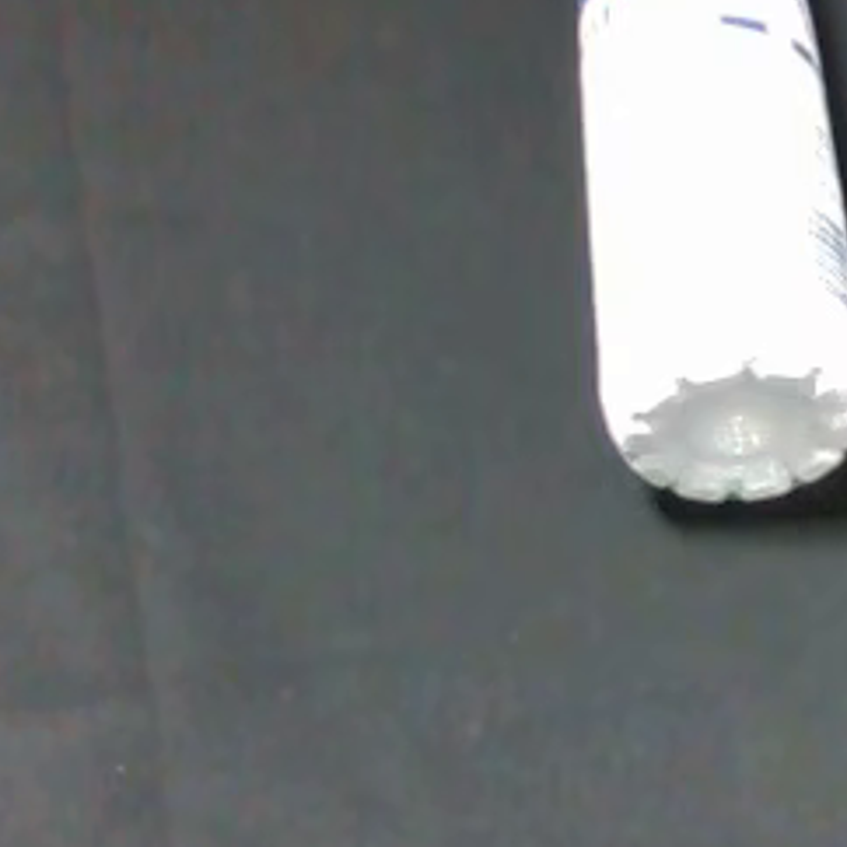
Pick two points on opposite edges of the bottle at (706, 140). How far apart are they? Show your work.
Real span ≈ 4.8 cm
Endpoints: (586, 149), (830, 132)
Apparent span = sqrt((830 - 586)^2 + (149 - 132)^2) = 245 px
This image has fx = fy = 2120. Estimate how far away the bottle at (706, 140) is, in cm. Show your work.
Depth = focal length * real span / apparent span = 2120 * 4.8 / 245 = 41.5 cm
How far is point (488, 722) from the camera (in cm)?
39.1
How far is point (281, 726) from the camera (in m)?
0.388
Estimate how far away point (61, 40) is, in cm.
46.5
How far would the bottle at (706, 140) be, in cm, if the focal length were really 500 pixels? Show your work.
Depth = focal length * real span / apparent span = 500 * 4.8 / 245 = 9.8 cm
